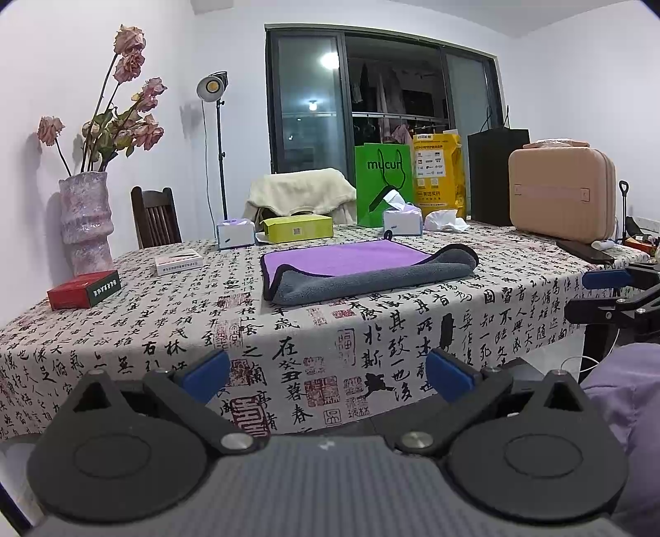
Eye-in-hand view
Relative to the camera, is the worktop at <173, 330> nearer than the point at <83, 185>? yes
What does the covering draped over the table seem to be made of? It seems to be made of printed fabric.
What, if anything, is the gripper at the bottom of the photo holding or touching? Nothing.
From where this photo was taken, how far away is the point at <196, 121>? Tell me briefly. 185.2 centimeters or so.
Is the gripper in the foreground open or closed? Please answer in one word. Open
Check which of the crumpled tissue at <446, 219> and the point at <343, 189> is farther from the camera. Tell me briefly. the point at <343, 189>
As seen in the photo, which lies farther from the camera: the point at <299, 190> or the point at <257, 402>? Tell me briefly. Probably the point at <299, 190>.
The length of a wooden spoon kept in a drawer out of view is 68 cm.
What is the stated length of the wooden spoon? The stated length of the wooden spoon is 68 cm.
